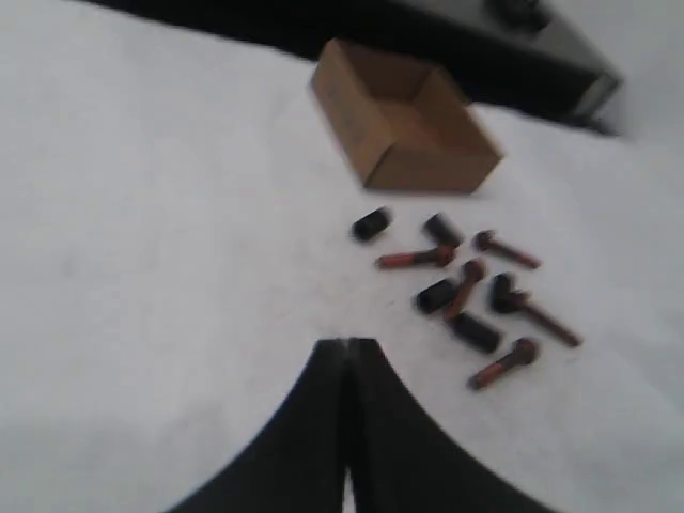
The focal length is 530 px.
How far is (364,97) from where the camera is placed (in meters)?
0.463

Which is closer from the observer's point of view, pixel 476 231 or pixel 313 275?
pixel 313 275

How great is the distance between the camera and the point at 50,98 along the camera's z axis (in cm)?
36.7

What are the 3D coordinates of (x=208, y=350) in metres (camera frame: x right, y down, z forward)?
(-0.074, 0.064, 0.291)

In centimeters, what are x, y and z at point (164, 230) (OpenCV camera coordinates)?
(-11.3, -0.2, 33.4)

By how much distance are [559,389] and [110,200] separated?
0.344m

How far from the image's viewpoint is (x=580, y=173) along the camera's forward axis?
704 mm

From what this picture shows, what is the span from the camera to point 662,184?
80.1 centimetres

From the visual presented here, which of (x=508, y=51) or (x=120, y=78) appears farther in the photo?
(x=508, y=51)

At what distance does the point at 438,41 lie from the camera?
0.704m

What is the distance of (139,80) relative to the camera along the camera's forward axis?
1.397ft

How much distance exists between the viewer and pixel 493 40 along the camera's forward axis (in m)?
0.725

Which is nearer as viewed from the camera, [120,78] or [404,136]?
[120,78]

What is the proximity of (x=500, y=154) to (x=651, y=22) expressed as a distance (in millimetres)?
502

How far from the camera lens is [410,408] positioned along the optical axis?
0.086 metres

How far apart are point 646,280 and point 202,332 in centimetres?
49.4

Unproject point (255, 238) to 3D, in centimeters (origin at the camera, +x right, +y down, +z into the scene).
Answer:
(-6.0, 0.4, 36.5)

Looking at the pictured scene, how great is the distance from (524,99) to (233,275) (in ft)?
2.072

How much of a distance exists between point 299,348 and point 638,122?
2.435 feet

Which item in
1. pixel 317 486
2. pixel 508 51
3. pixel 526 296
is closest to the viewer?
pixel 317 486

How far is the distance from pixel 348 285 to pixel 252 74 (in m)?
0.254

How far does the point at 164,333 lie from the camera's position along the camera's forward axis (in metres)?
0.286

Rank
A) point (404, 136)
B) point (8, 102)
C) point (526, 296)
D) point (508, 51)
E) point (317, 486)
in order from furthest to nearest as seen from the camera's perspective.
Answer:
point (508, 51) > point (404, 136) > point (526, 296) > point (8, 102) > point (317, 486)
